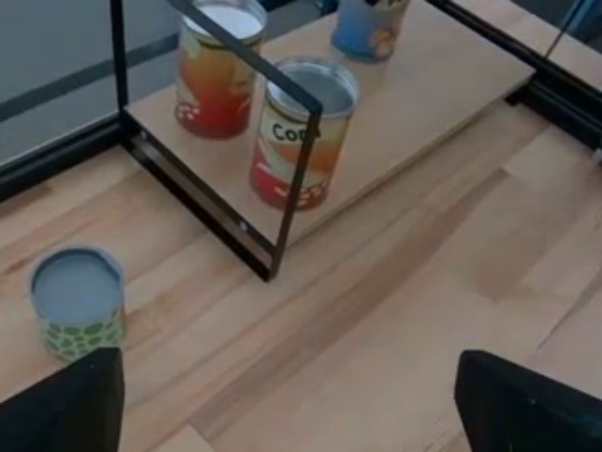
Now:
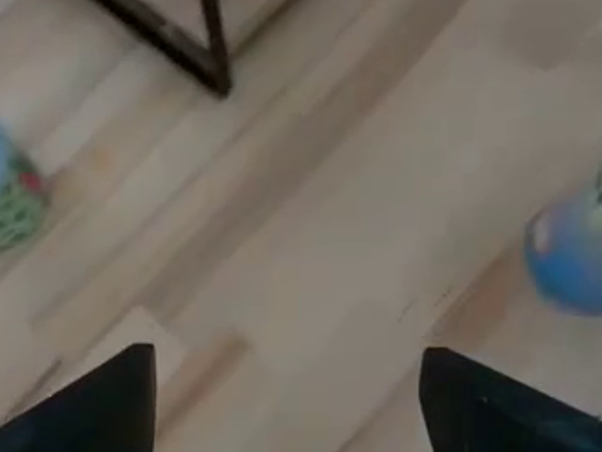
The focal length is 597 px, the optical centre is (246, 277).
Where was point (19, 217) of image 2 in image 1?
[109, 337]
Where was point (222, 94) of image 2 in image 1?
[266, 279]
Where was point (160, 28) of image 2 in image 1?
[231, 224]
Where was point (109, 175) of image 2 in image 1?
[175, 321]
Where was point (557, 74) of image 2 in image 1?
[501, 305]
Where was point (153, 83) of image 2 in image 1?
[215, 261]
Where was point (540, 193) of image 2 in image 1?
hidden
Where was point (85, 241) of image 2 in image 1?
[150, 367]
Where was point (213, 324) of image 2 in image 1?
[249, 447]
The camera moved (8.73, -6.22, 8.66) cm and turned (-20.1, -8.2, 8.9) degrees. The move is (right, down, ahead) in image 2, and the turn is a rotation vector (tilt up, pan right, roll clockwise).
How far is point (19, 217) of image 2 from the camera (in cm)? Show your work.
Same point in image 1: (109, 337)
Lens distortion: small
With the camera's turn undone = (109, 337) rotated by (20.1, 8.2, -8.9) degrees = (190, 140)
Parallax in x = 190 - 19 = 171 px
Pixels from centre = 190 - 246 = -56 px
Depth = (focal length * move right - pixels from centre * move ahead) / parallax = (597 * 8.73 - (-56) * 8.66) / 171 = (5211.81 - (-484.96)) / 171 = 5696.77 / 171 = 33.3 cm
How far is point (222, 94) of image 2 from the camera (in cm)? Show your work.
Same point in image 1: (266, 279)
Lens distortion: small
With the camera's turn undone = (266, 279) rotated by (20.1, 8.2, -8.9) degrees = (340, 49)
Parallax in x = 340 - 222 = 118 px
Pixels from centre = 340 - 246 = 94 px
Depth = (focal length * move right - pixels from centre * move ahead) / parallax = (597 * 8.73 - 94 * 8.66) / 118 = (5211.81 - 814.04) / 118 = 4397.77 / 118 = 37.3 cm
